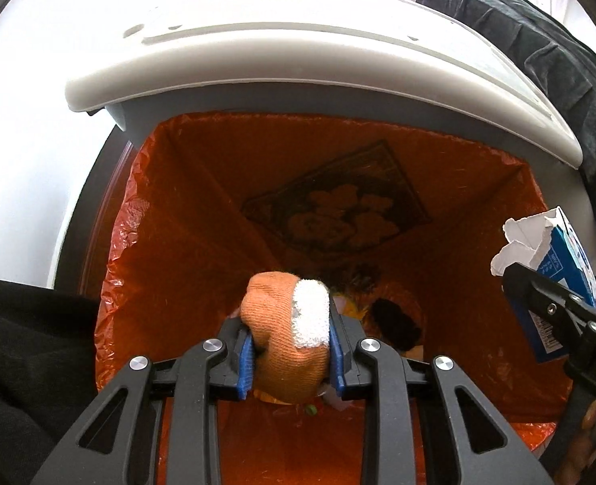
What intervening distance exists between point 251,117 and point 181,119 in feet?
0.17

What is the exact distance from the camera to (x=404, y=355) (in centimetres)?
35.0

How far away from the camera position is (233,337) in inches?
3.46

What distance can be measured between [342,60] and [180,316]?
206 mm

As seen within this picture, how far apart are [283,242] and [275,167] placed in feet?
0.39

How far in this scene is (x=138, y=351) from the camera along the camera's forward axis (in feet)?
0.35

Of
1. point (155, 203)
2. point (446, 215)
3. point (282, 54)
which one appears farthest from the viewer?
point (446, 215)

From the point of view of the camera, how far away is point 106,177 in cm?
46.1

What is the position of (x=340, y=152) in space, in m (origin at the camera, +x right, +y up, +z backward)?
(0.033, 0.071, -0.183)

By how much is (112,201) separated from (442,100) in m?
0.65

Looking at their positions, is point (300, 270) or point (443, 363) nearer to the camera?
point (443, 363)

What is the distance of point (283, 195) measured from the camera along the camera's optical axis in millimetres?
225

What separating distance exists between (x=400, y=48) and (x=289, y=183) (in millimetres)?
150

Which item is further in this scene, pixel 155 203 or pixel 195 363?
pixel 155 203

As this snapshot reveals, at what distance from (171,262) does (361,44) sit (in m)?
0.20

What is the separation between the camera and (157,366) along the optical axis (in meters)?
0.07

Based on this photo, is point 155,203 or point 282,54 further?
point 155,203

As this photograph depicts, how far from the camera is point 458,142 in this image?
16.6cm

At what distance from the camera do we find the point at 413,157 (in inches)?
7.27

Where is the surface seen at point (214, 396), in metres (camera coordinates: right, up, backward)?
(-0.027, -0.050, -0.065)

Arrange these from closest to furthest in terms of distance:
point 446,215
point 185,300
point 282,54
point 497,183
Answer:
point 282,54 < point 185,300 < point 497,183 < point 446,215

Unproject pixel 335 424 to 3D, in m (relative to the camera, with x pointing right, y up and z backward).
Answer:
(0.056, -0.265, -0.287)

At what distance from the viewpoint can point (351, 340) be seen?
8.4 cm
